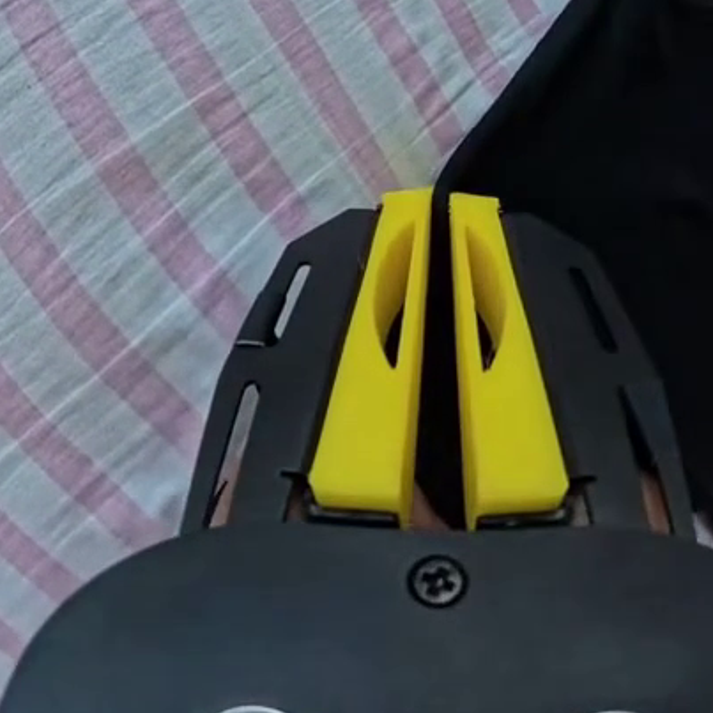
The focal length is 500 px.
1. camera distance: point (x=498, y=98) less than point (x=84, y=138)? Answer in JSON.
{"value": false}
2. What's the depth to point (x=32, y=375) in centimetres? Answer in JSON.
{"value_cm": 12.3}
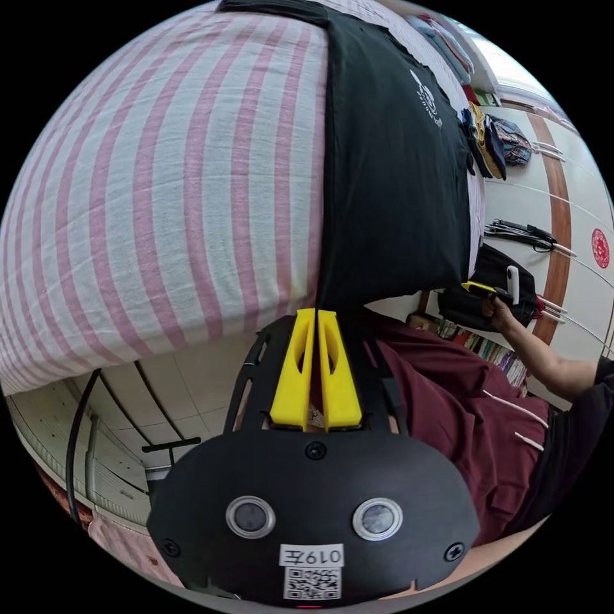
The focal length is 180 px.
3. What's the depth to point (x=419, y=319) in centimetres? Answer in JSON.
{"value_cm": 158.3}
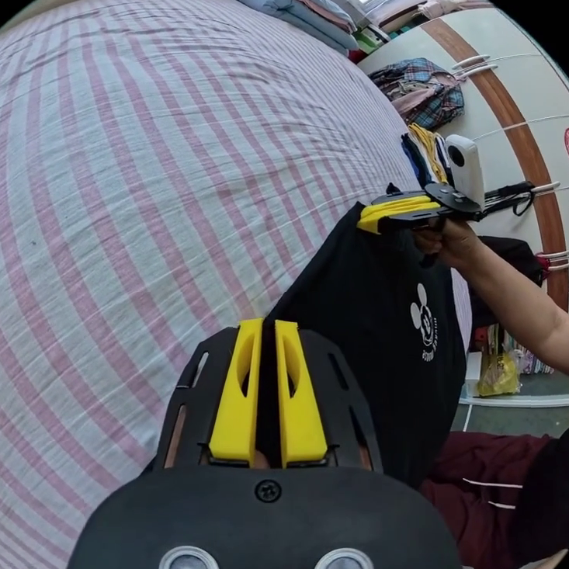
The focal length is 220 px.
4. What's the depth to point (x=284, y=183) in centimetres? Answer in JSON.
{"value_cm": 22.0}
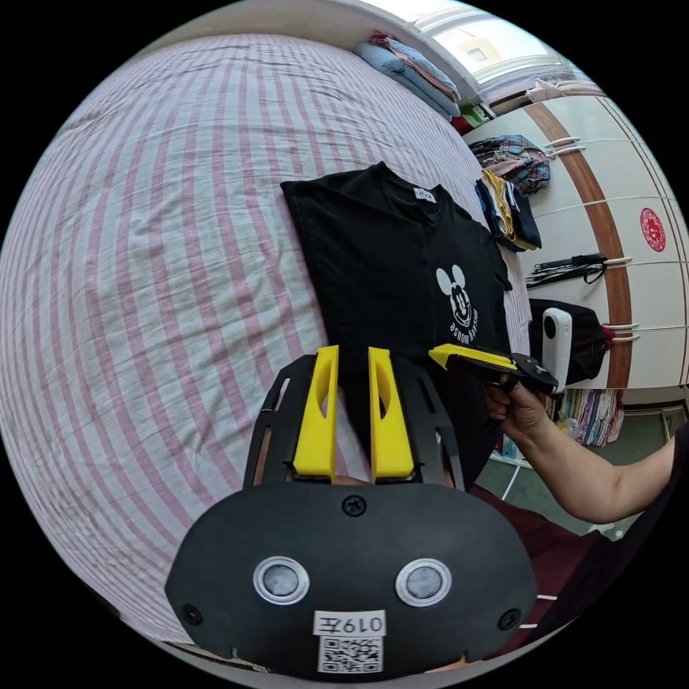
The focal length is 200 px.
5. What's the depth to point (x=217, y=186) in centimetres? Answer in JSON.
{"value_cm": 13.4}
